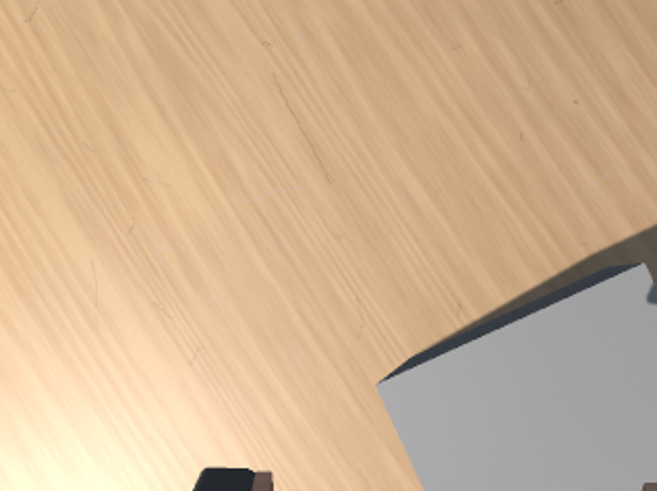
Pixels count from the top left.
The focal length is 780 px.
How far is point (419, 230) from where the picture was taken?
a) 28.2 cm
b) 18.6 cm

b

Not the pixel distance, the real one: how far is point (587, 123) from point (311, 156)?
a) 3.2 cm
b) 6.5 cm

b

Point (239, 106) to the block at pixel (560, 444), how far?
a) 7.9 cm
b) 11.4 cm
c) 5.5 cm

b

How far is the block at pixel (560, 444) from me, looking through this camera?
a) 33.2 cm
b) 20.7 cm
c) 12.8 cm
d) 8.0 cm

c

